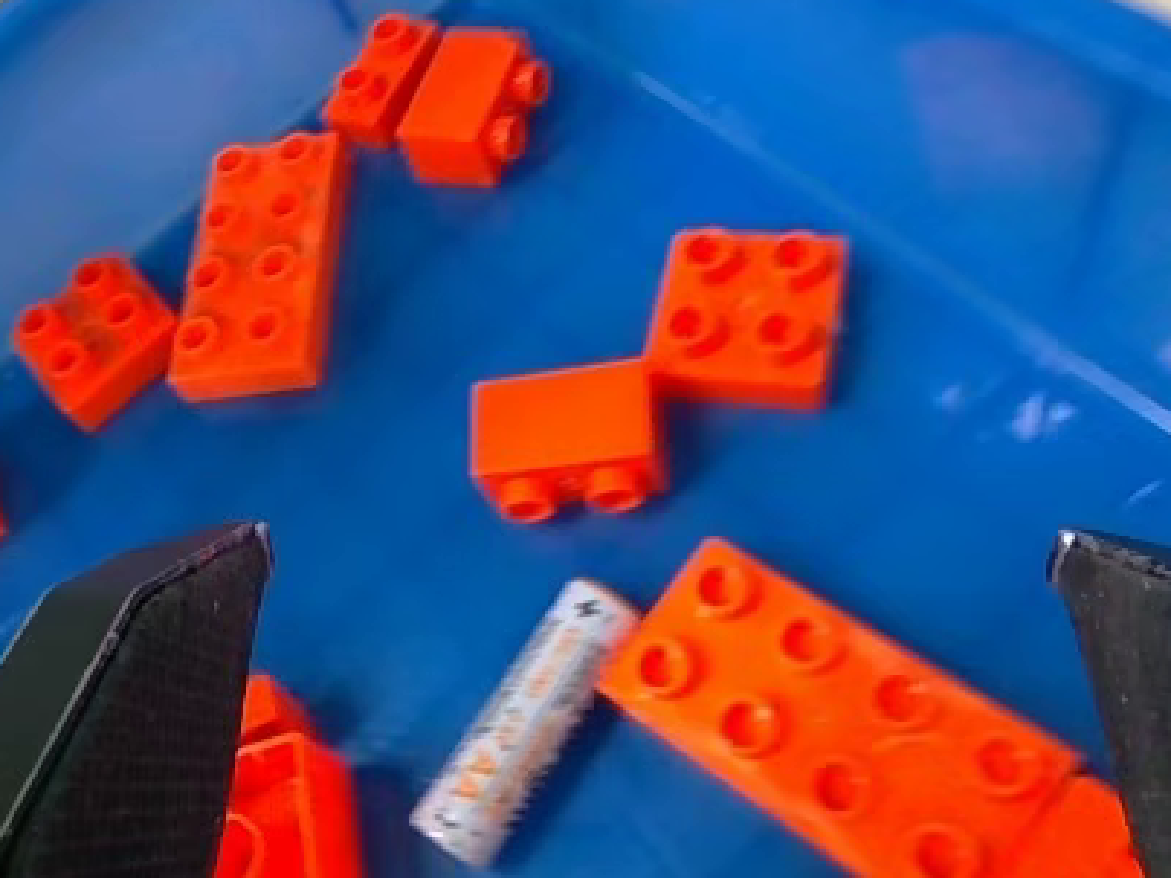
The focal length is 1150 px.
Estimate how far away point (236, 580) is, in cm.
9.2
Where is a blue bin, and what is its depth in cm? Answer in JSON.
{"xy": [1143, 294], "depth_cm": 16.0}
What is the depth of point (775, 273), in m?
0.191
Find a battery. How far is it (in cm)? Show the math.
Pixel: (479, 795)
Opposite edges: (444, 850), (614, 594)
Span in the image = √((614 - 444)² + (850 - 594)²) = 307 px
Physical span ≈ 4.5 cm
Depth = focal length × physical span / span in the image = 1150 × 4.5 / 307 = 16.9 cm
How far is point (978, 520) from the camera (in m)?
0.173
